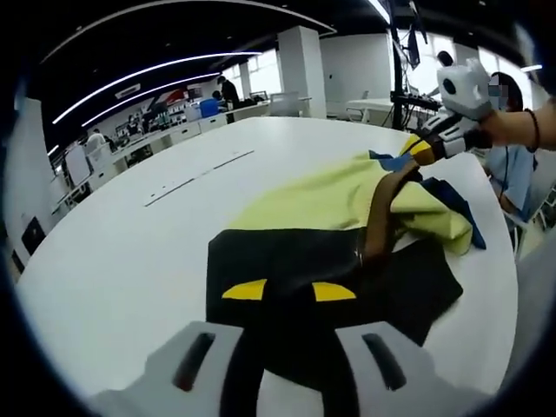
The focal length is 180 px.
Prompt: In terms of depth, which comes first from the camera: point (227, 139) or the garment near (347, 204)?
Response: Should be the garment near (347, 204).

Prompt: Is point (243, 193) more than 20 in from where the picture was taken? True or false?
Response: False

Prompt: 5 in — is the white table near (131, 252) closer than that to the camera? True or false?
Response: False

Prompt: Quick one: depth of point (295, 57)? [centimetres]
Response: 330.0 cm from the camera.

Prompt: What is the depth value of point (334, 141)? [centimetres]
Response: Around 44.8 cm.

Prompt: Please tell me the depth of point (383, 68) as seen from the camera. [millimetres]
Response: I'd estimate 3120 mm.

